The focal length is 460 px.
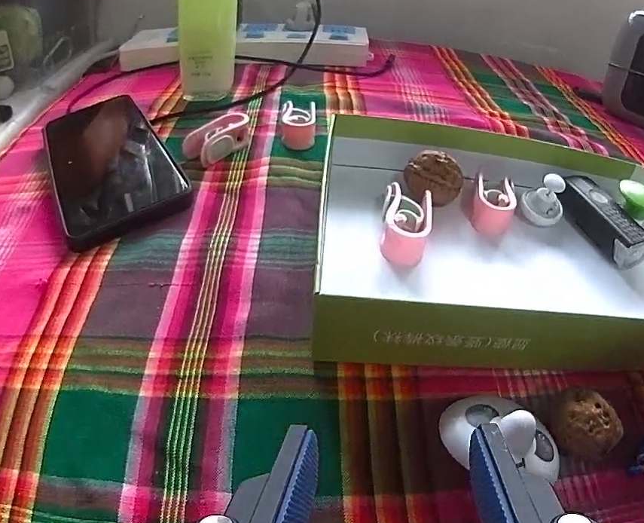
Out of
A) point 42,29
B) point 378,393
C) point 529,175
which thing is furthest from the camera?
point 42,29

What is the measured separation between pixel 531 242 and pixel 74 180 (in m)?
0.264

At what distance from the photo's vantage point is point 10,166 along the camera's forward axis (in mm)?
286

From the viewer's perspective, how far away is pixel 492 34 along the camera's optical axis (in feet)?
1.895

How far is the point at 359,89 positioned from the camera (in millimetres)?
380

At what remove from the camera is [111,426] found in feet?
0.489

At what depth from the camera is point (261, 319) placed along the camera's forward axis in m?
0.187

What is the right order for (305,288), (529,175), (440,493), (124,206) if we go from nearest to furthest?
(440,493)
(305,288)
(124,206)
(529,175)

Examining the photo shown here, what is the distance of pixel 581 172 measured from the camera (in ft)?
0.859

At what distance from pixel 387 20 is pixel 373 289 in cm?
51.0

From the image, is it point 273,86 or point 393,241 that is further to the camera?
point 273,86

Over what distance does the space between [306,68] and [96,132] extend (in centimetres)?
18.4

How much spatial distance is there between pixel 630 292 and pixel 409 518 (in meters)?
0.175

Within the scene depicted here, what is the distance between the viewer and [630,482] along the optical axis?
133 mm

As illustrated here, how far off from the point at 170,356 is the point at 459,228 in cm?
15.6

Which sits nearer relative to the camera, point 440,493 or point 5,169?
point 440,493

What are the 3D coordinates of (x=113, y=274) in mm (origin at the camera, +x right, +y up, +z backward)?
(-100, -4, -205)

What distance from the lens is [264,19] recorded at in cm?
56.4

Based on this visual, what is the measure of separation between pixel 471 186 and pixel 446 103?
14.4cm

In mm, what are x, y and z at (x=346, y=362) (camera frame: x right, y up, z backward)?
(9, -38, -172)

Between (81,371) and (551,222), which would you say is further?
(551,222)

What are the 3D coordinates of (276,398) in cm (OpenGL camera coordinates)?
(-1.7, -4.8, -16.1)

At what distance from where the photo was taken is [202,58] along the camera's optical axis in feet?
1.077
